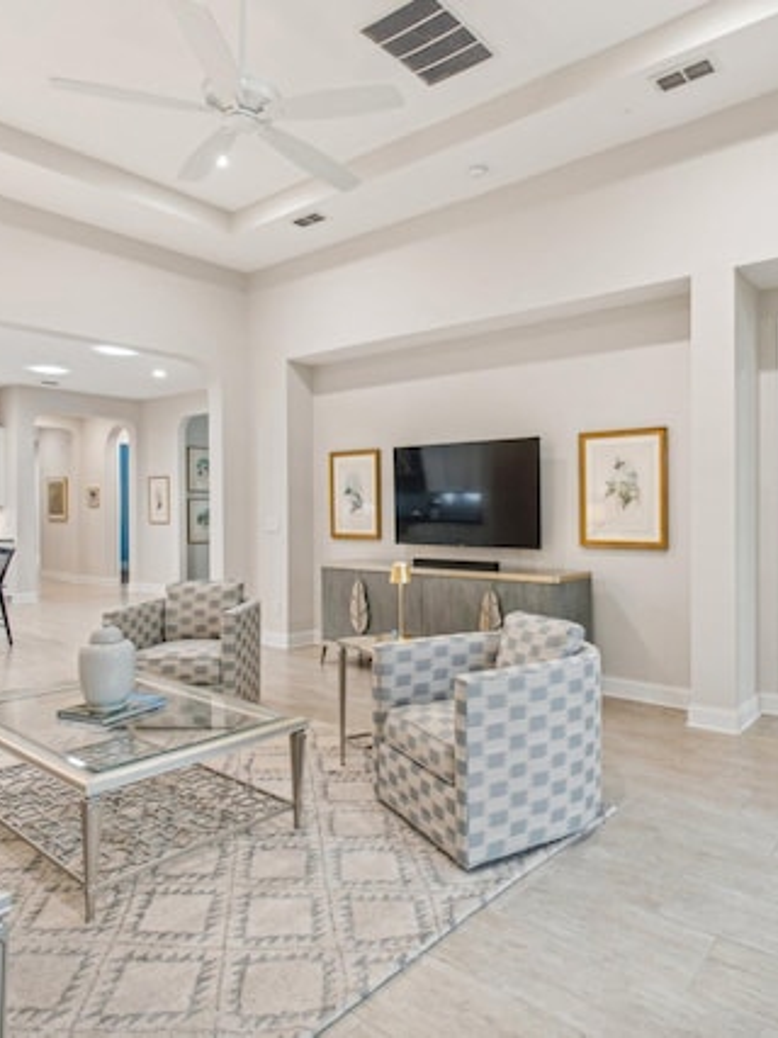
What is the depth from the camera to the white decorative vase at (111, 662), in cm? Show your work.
Edge pixels: (107, 624), (107, 710)
Real size parallel to the image plane ≈ 35.6 cm
Apparent size = 710 − 624 = 86 px
Focal length ≈ 730 px
Distance from the camera = focal length × real size / apparent size = 730 × 35.6 / 86 = 302.2 cm
